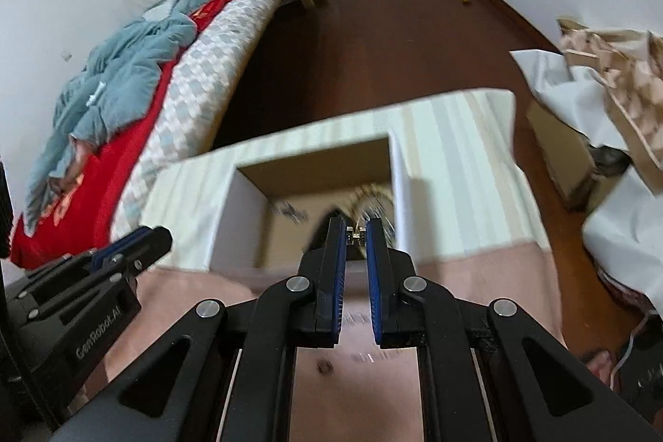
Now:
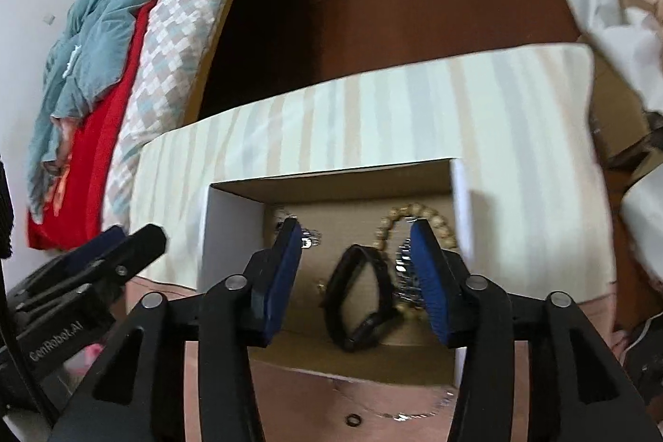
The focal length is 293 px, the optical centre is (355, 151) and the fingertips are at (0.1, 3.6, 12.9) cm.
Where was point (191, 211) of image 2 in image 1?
[204, 209]
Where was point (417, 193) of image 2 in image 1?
[371, 180]
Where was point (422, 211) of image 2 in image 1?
[373, 191]
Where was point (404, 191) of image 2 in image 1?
[362, 176]
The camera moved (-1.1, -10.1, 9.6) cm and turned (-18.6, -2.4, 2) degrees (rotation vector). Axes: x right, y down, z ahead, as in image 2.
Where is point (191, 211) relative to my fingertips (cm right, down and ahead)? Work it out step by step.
Same point in image 1: (204, 209)
Lens distortion: large, but it mostly cancels out here
Without the rotation = (204, 209) rotated by (18.6, 2.4, -2) degrees = (222, 118)
Disparity in y = 118 - 211 = -93 px
Pixels from centre = 118 - 151 = -33 px
Depth = (focal length * move down - pixels from centre * move ahead) / disparity = (293 * (-10.1) - (-33) * 9.6) / (-93) = (-2959.3 - (-316.8)) / (-93) = -2642.5 / (-93) = 28.4 cm
Right of the camera ~ -18.3 cm
Down from the camera ~ 6.7 cm
Offset = (right, down, depth) - fingertips = (-18.3, 6.7, 28.4) - (0.1, 3.6, 12.9) = (-18.4, 3.1, 15.5) cm
Between the fingers? no
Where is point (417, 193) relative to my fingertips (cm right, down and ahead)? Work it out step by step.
Same point in image 1: (371, 180)
Lens distortion: small
Without the rotation = (371, 180) rotated by (18.6, 2.4, -2) degrees = (383, 83)
Disparity in y = 83 - 193 = -110 px
Pixels from centre = 83 - 151 = -68 px
Depth = (focal length * move down - pixels from centre * move ahead) / disparity = (293 * (-10.1) - (-68) * 9.6) / (-110) = (-2959.3 - (-652.8)) / (-110) = -2306.5 / (-110) = 21.0 cm
Right of the camera = (x - centre x) * depth / focal length = (417 - 355) * 21.0 / 293 = 4.4 cm
Down from the camera = (y - centre y) * depth / focal length = (193 - 151) * 21.0 / 293 = 3.0 cm
Offset = (right, down, depth) - fingertips = (4.4, 3.0, 21.0) - (0.1, 3.6, 12.9) = (4.3, -0.6, 8.1) cm
Between the fingers? no
